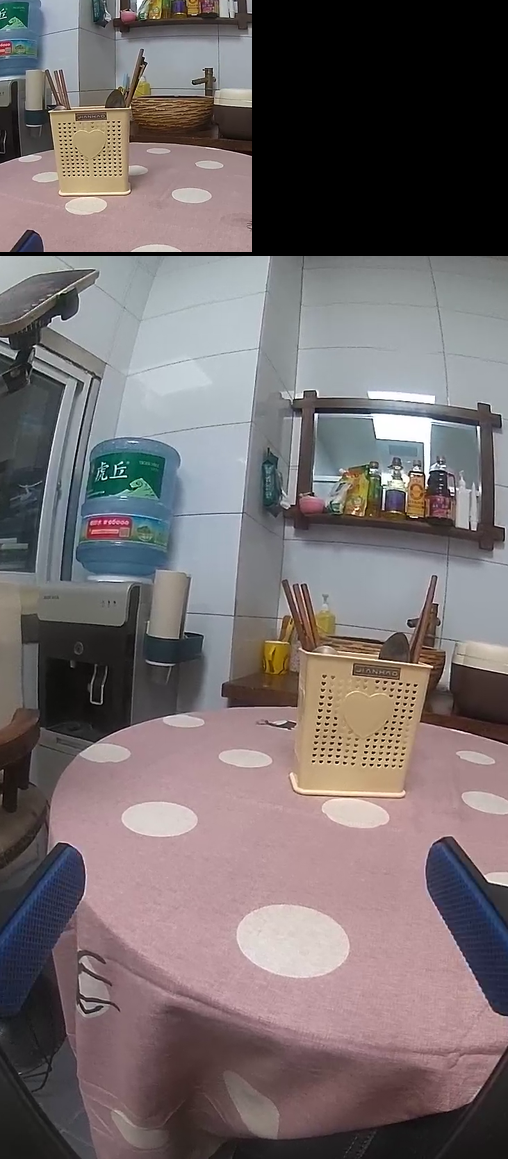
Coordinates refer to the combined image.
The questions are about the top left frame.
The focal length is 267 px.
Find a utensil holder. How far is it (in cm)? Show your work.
Position in the image: (95, 153)
Edge pixels: (54, 151), (128, 150)
Apparent size = sqrt((128 - 54)^2 + (151 - 150)^2) = 74 px
Real size ≈ 13.2 cm
Depth = focal length * real size / apparent size = 267 * 13.2 / 74 = 47.6 cm
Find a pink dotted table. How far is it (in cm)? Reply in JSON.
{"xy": [192, 222], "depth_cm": 37.9}
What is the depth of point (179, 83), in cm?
143.3
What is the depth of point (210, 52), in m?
1.341
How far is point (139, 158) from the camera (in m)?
0.727
